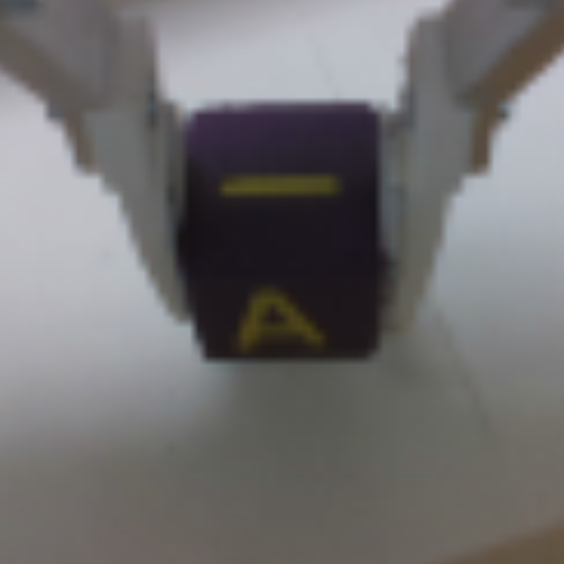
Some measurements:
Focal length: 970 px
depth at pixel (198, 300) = 0.200 m
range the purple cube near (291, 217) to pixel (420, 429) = 0.053 m
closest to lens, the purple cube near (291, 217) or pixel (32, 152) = the purple cube near (291, 217)
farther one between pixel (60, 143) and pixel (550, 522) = pixel (60, 143)
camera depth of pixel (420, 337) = 0.213 m
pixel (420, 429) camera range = 0.202 m
